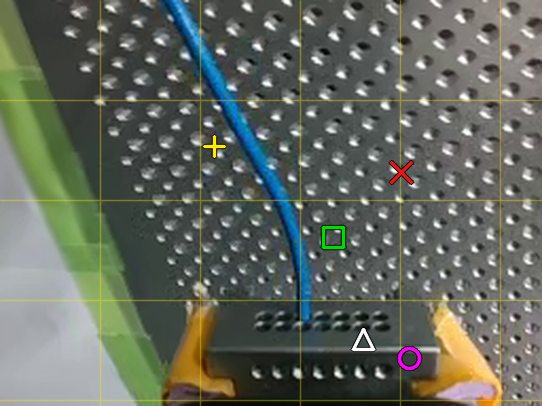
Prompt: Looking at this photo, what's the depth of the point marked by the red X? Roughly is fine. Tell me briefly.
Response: 0.35 metres, roughly.

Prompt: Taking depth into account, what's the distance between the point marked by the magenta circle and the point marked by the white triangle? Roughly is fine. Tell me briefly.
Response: Around 0.01 metres, point to point.

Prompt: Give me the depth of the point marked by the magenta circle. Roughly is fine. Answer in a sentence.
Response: The depth is 0.12 metres.

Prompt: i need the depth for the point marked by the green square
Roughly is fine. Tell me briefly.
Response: Looks like 0.39 metres.

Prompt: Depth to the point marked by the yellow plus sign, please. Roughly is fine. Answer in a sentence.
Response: That's 0.37 metres.

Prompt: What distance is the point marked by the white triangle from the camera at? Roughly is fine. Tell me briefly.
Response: About 0.12 metres from the camera.

